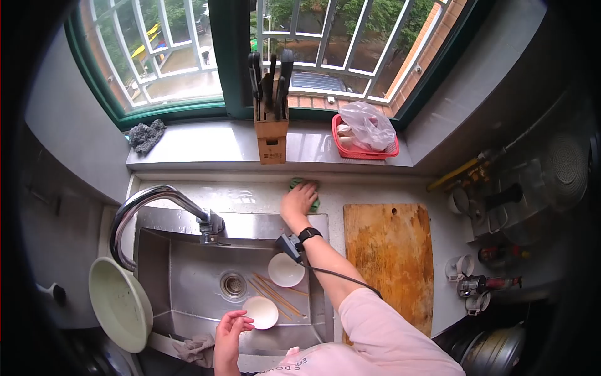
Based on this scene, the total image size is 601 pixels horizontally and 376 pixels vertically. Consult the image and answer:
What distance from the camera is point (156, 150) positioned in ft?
1.53

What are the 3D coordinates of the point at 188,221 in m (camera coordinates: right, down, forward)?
(-0.375, 0.124, 0.497)

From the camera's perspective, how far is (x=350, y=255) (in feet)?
1.63

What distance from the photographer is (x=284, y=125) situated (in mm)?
375

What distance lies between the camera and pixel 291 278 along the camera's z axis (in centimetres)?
64.8

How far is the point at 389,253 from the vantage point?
20.11 inches

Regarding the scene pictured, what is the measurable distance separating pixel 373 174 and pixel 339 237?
22.6cm

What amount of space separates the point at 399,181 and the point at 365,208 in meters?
0.18

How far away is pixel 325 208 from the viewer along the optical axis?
58.4 centimetres

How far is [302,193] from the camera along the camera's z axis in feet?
1.75

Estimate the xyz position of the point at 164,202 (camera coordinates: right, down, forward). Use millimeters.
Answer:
(-476, 68, 497)

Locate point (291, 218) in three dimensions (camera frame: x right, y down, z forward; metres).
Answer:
(-0.044, 0.089, 0.459)

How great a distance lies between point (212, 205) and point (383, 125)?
52.1 cm

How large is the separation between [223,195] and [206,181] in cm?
7.4

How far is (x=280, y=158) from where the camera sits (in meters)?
0.49

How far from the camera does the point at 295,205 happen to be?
48.7 centimetres
